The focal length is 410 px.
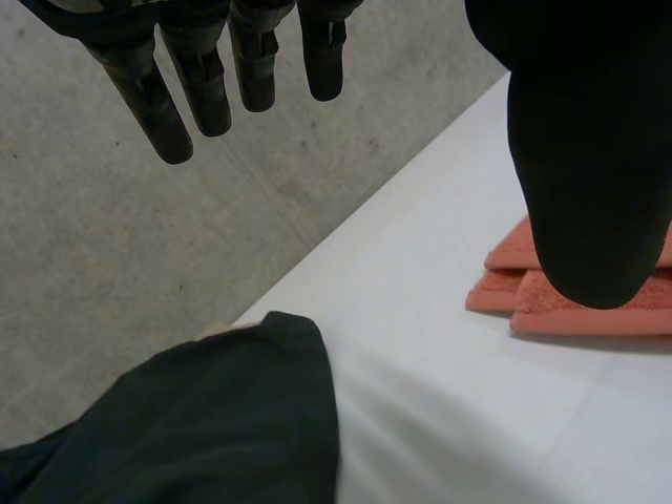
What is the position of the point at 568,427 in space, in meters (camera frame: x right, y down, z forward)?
(0.119, 0.089, 0.211)

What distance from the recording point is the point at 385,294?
43.1 centimetres

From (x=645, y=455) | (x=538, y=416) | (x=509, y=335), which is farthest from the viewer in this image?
(x=509, y=335)

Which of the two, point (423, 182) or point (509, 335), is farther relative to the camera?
point (423, 182)

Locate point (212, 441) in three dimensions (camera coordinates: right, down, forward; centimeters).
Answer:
(-8.2, 12.3, 27.1)

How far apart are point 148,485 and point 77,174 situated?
1.614 feet

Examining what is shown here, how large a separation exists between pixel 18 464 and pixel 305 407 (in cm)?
30.3

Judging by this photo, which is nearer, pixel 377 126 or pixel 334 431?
pixel 334 431

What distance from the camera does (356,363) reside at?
14.37 inches

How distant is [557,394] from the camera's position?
22.9 centimetres

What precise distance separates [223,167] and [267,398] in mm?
436

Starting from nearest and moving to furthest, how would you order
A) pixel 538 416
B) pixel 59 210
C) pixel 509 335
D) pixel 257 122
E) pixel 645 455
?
pixel 645 455 → pixel 538 416 → pixel 509 335 → pixel 59 210 → pixel 257 122

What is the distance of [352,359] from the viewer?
0.374 m

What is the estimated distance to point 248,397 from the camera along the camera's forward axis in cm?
33.5

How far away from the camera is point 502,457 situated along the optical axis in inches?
8.65

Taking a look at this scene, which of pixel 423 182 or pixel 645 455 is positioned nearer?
pixel 645 455

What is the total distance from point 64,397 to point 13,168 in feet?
1.063

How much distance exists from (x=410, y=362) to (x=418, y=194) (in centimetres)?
35.0

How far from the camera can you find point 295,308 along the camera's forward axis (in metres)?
0.559

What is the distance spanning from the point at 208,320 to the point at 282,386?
14.22 inches

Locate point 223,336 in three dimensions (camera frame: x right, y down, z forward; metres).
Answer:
(-0.113, 0.080, 0.409)

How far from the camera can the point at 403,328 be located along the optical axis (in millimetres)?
366

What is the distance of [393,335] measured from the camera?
366 millimetres
